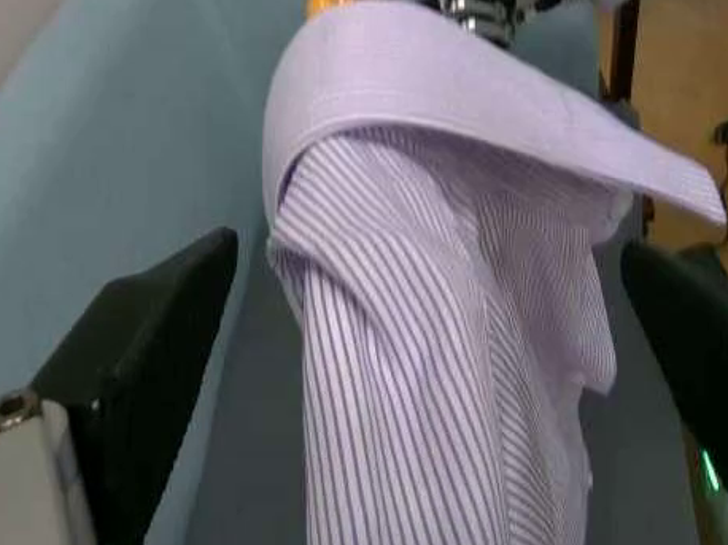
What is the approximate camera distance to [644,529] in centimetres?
53.3

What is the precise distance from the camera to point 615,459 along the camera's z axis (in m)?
0.569

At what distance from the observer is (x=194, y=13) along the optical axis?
79.7cm

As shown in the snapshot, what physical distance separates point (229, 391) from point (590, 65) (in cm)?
67.7

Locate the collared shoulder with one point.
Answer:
[437, 332]

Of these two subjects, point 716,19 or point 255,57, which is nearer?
point 255,57

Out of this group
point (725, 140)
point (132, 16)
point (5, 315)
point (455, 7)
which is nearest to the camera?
point (455, 7)

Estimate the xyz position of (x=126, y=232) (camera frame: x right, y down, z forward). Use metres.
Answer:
(-0.303, -0.038, 0.670)

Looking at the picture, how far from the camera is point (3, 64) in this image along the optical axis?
636mm

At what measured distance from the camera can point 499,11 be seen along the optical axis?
369mm

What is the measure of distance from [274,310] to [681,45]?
1.228 m

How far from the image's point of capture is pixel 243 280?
87.5 cm

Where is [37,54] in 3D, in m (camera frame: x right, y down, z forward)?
(-0.399, -0.200, 0.640)

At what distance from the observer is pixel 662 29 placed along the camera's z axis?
4.544ft

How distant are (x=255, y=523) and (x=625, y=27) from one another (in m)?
0.950

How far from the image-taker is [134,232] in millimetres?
680

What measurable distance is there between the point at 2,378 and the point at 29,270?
0.086 m

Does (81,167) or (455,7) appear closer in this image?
(455,7)
